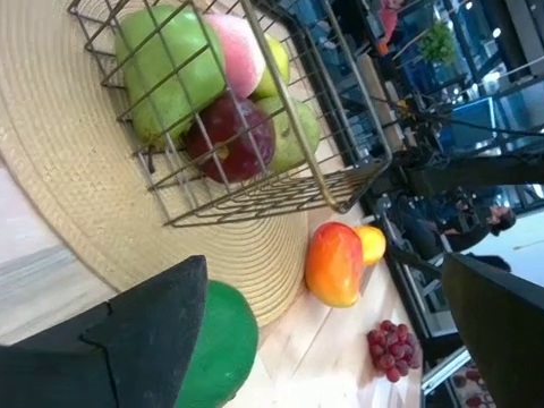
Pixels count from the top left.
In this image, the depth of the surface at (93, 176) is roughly 23 centimetres.
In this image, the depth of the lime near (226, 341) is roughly 19 centimetres.
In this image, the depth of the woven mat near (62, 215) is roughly 20 centimetres.
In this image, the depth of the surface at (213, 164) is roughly 29 centimetres.
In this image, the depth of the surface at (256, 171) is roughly 30 centimetres.
